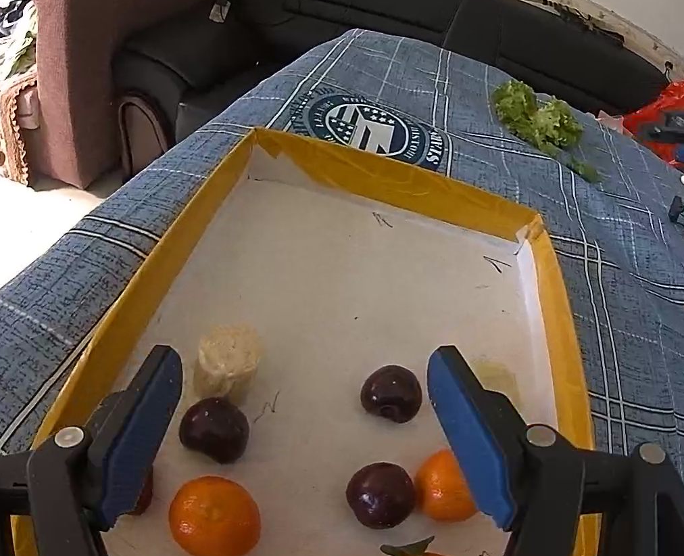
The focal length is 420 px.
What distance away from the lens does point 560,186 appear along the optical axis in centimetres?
40.2

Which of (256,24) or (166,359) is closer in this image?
(166,359)

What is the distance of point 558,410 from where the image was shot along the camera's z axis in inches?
7.85

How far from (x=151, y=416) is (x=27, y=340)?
0.136 m

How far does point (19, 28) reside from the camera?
3.793ft

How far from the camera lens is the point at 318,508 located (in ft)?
0.526

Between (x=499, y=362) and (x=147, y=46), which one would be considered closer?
(x=499, y=362)

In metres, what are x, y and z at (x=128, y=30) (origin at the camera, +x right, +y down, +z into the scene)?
(-0.659, -0.764, 1.001)

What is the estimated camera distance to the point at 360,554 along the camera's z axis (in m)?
0.149

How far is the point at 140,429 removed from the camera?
0.079m

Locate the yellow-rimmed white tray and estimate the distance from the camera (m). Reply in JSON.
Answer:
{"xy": [568, 327], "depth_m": 0.216}

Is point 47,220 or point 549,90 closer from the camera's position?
point 47,220

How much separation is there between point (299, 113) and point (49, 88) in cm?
111.0

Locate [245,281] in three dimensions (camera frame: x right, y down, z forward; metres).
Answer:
(-0.055, 0.002, 0.232)

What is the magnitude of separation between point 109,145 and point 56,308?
1.316 m

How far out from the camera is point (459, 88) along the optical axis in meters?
0.527

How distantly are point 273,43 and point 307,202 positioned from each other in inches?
52.23

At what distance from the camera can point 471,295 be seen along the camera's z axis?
26.8cm
